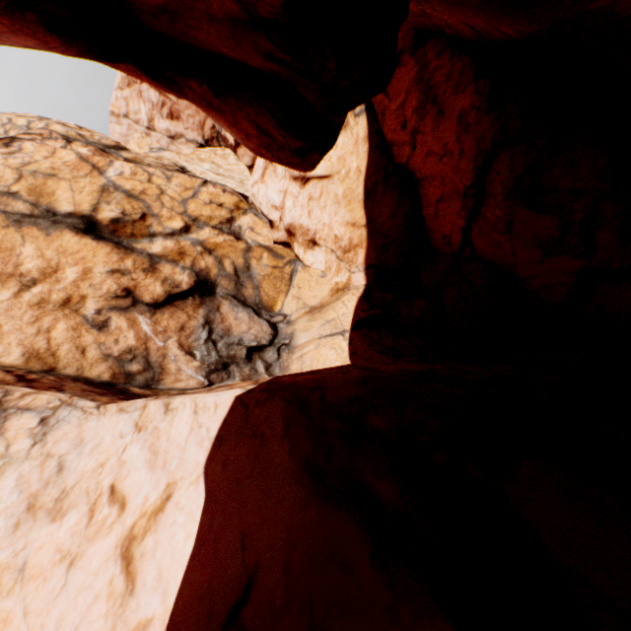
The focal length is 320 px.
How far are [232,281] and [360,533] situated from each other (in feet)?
44.3

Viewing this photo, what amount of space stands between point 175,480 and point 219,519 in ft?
3.92

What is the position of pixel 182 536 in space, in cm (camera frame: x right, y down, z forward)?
(-176, 293, 418)

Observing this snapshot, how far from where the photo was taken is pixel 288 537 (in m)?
3.51

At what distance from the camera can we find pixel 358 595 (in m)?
2.91

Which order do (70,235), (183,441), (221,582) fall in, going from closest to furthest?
1. (221,582)
2. (183,441)
3. (70,235)

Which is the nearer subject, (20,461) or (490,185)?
(20,461)

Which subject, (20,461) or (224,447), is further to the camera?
(20,461)

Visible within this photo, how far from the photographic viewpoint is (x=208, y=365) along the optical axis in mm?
13367

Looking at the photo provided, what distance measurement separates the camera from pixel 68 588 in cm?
460

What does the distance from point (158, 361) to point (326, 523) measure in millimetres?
11107

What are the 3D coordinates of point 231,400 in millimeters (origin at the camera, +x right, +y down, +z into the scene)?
(-1463, 1480, 5477)

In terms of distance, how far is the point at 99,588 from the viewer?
434 centimetres

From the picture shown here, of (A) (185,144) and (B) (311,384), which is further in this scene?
(A) (185,144)

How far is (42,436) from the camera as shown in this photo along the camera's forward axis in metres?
7.46

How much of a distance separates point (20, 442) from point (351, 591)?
8385mm

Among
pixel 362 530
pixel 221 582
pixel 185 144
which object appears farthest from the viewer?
pixel 185 144

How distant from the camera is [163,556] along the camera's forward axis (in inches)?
163

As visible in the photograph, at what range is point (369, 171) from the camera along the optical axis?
13.2 meters

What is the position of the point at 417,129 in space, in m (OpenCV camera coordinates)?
(3.61, -6.57, 11.15)

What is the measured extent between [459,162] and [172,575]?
12403mm

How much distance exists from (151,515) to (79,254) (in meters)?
12.3

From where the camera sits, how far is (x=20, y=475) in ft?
21.9
